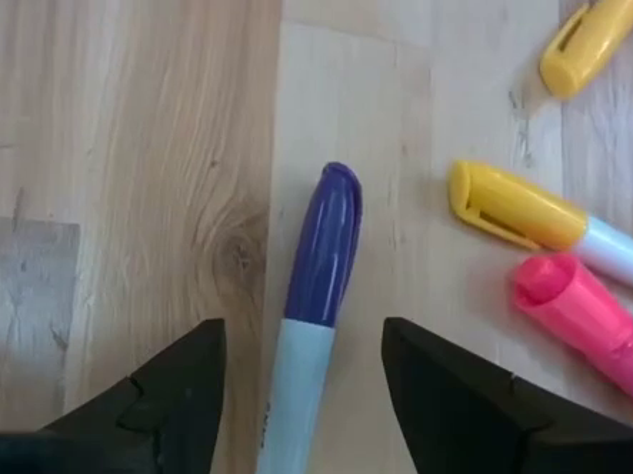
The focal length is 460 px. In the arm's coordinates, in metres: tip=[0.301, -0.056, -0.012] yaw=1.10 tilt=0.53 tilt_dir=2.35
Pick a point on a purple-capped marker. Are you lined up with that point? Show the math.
Purple-capped marker: at (325, 256)
Where the gripper would land: (308, 342)
Error right in the picture ≈ 0.003 m
Error up in the picture ≈ 0.019 m
Picture right, in the arm's axes = (cos(yaw), sin(yaw)) = (cos(1.10), sin(1.10)) = (0.454, 0.891)
Picture up, in the arm's axes = (-sin(yaw), cos(yaw)) = (-0.891, 0.454)
Move = error right × picture right + error up × picture up = 0.003 × (0.454, 0.891) + 0.019 × (-0.891, 0.454) = (-0.016, 0.011) m
New position = tip + move = (0.301, -0.056) + (-0.016, 0.011) = (0.285, -0.045) m
Distance to move = √((-0.016)² + 0.011²) = 0.019 m
Lined up (within 0.02 m)? 0.019 < 0.02, so yes
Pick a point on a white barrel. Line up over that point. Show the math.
White barrel: at (616, 256)
Where the gripper would land: (308, 342)
Error right in the picture ≈ 0.085 m
Error up in the picture ≈ 0.022 m
Picture right, in the arm's axes = (cos(yaw), sin(yaw)) = (cos(1.10), sin(1.10)) = (0.454, 0.891)
Picture up, in the arm's axes = (-sin(yaw), cos(yaw)) = (-0.891, 0.454)
Move = error right × picture right + error up × picture up = 0.085 × (0.454, 0.891) + 0.022 × (-0.891, 0.454) = (0.019, 0.086) m
New position = tip + move = (0.301, -0.056) + (0.019, 0.086) = (0.320, 0.030) m
Distance to move = √(0.019² + 0.086²) = 0.088 m
Lined up to begin with (within 0.02 m)? 0.088 ≥ 0.02, so no
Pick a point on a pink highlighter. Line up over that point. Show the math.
Pink highlighter: at (563, 297)
Where the gripper would land: (308, 342)
Error right in the picture ≈ 0.063 m
Error up in the picture ≈ 0.011 m
Picture right, in the arm's axes = (cos(yaw), sin(yaw)) = (cos(1.10), sin(1.10)) = (0.454, 0.891)
Picture up, in the arm's axes = (-sin(yaw), cos(yaw)) = (-0.891, 0.454)
Move = error right × picture right + error up × picture up = 0.063 × (0.454, 0.891) + 0.011 × (-0.891, 0.454) = (0.019, 0.061) m
New position = tip + move = (0.301, -0.056) + (0.019, 0.061) = (0.320, 0.005) m
Distance to move = √(0.019² + 0.061²) = 0.064 m
Lined up to begin with (within 0.02 m)? 0.064 ≥ 0.02, so no
